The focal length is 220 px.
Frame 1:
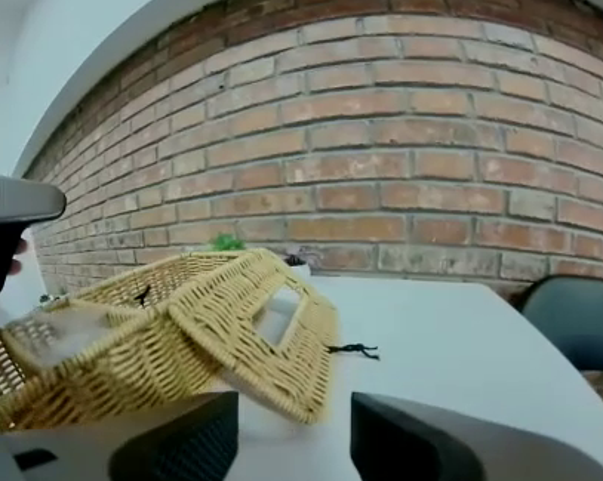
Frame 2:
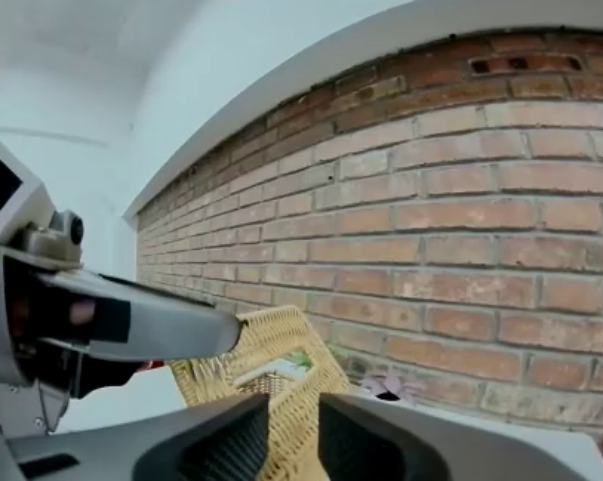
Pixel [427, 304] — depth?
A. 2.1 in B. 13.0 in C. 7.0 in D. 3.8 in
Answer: B.
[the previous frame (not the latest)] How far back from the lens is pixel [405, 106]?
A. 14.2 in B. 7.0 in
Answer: A.
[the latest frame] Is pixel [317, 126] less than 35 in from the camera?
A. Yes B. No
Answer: A.
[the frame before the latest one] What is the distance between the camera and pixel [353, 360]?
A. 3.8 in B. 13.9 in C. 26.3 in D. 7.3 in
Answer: D.
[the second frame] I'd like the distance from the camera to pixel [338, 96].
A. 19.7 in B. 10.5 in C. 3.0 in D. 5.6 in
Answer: A.
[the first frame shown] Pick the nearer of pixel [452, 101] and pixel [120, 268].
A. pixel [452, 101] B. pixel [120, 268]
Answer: A.
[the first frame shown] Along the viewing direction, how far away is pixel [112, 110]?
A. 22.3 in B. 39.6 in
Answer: A.
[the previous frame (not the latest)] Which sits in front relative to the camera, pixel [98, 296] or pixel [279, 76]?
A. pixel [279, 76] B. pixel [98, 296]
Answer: B.
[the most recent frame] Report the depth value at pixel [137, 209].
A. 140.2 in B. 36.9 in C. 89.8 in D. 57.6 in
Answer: D.
